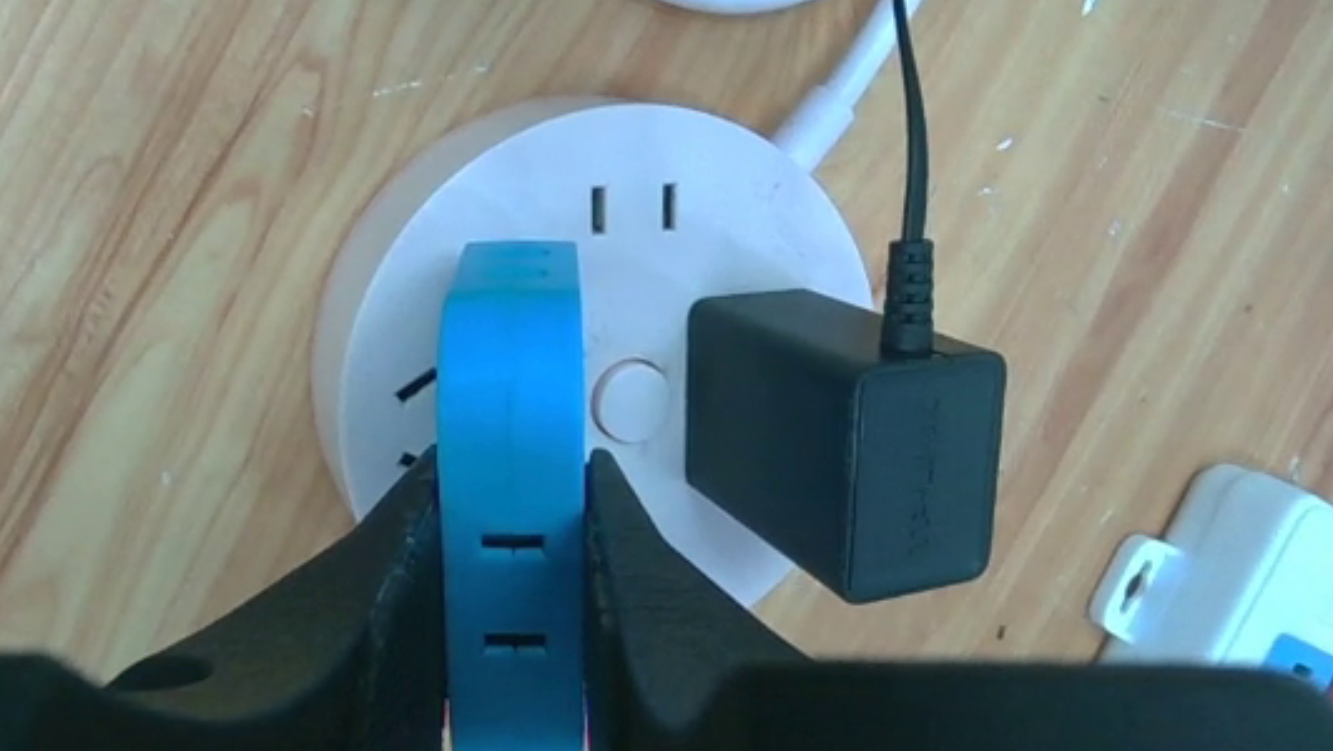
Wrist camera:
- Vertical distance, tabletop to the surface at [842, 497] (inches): 3.3
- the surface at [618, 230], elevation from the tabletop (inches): 1.2
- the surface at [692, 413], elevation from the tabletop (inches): 1.5
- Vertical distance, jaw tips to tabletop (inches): 2.3
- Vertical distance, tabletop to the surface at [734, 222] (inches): 1.3
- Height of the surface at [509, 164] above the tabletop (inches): 1.0
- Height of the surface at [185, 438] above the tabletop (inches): 0.0
